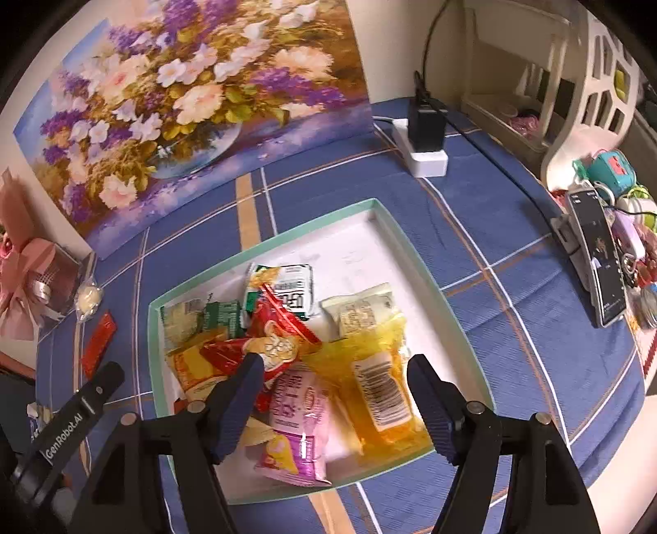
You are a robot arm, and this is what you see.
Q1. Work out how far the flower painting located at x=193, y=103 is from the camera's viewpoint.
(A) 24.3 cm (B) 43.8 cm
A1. (A)

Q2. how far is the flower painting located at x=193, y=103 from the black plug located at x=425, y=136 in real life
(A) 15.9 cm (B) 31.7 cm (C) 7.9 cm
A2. (B)

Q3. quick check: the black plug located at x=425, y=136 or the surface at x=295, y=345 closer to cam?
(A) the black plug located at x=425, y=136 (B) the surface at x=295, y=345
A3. (B)

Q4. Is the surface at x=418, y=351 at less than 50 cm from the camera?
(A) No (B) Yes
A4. (B)

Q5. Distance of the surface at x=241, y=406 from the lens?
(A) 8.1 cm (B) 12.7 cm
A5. (A)

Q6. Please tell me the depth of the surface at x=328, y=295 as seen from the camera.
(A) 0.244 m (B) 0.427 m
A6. (A)

